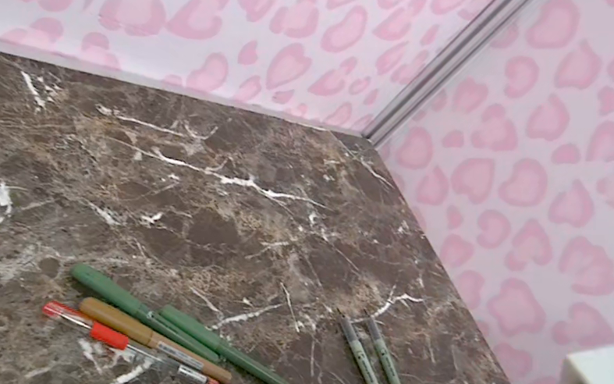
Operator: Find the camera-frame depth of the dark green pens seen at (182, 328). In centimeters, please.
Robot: 41.7 cm.
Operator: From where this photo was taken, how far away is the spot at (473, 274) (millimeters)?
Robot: Approximately 915 mm.
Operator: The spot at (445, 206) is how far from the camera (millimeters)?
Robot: Roughly 953 mm from the viewpoint.
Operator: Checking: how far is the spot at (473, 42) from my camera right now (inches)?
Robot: Its depth is about 36.0 in.
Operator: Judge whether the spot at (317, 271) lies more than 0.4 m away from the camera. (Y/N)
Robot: Y
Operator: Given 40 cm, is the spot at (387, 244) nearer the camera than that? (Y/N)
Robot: N
